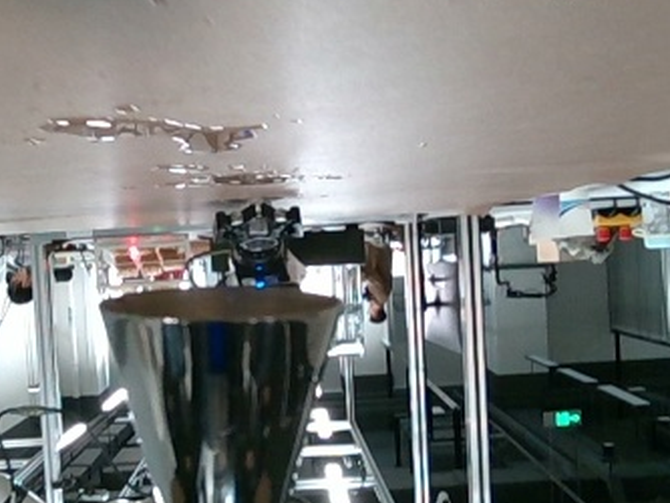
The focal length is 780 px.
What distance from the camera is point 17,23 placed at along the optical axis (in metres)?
0.223

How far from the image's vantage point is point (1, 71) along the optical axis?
0.906ft

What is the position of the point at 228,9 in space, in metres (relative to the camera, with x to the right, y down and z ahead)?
(-0.031, -0.071, 0.227)

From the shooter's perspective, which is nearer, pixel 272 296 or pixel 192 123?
pixel 272 296

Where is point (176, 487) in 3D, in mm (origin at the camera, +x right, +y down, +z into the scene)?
(-26, 39, 127)

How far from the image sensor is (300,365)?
127 millimetres

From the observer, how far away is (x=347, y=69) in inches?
12.43

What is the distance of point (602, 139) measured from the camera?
0.620 meters

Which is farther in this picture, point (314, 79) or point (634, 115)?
point (634, 115)

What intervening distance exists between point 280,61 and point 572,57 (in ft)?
0.388

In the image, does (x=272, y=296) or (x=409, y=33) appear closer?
(x=272, y=296)

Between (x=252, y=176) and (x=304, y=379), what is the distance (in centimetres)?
60.4

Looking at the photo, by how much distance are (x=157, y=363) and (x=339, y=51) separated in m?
0.188

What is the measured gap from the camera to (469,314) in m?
1.776

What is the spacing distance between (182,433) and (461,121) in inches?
14.92

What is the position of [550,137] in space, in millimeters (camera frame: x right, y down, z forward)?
(156, -83, 583)

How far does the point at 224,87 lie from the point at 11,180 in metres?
0.368

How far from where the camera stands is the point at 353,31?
25.9 centimetres

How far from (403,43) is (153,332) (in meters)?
0.187

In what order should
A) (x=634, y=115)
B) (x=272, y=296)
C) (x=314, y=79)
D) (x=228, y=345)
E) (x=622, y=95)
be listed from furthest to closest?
(x=634, y=115), (x=622, y=95), (x=314, y=79), (x=272, y=296), (x=228, y=345)

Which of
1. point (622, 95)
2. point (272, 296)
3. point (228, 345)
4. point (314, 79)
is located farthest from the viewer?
point (622, 95)

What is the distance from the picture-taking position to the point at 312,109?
0.400 m

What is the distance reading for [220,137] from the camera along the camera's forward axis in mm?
470
